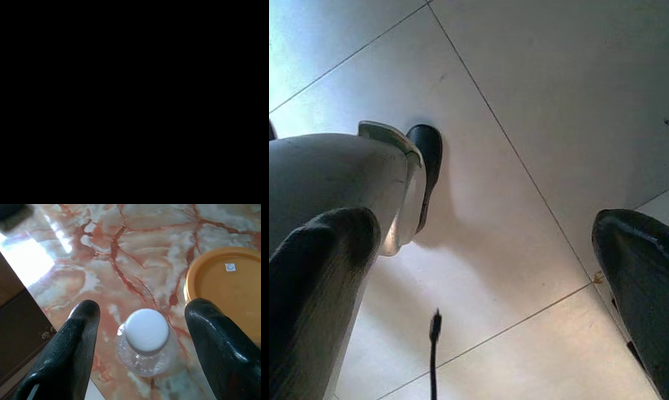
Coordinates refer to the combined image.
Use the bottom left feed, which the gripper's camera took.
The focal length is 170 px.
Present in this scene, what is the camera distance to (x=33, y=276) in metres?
0.31

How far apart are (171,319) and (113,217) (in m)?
0.26

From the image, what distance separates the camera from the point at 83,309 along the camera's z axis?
3.58 inches

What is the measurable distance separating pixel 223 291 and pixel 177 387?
0.14 metres

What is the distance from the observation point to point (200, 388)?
208 millimetres

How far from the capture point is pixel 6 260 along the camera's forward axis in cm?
34.1

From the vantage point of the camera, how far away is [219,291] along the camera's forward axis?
0.691ft

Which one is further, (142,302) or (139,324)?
(142,302)

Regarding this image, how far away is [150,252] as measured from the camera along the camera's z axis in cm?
30.9

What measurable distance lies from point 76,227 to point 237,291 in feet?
1.08

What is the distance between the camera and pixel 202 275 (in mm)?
216

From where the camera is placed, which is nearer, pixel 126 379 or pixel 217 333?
pixel 217 333

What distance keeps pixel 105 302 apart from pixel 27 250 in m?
0.22

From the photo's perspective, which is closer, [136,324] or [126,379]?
[136,324]

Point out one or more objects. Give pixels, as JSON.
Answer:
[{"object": "water bottle", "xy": [147, 342]}]

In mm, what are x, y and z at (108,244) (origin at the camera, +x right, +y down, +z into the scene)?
(-47, -114, 328)

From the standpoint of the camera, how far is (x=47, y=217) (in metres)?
0.38

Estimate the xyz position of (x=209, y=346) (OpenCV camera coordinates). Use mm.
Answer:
(35, 20, 74)
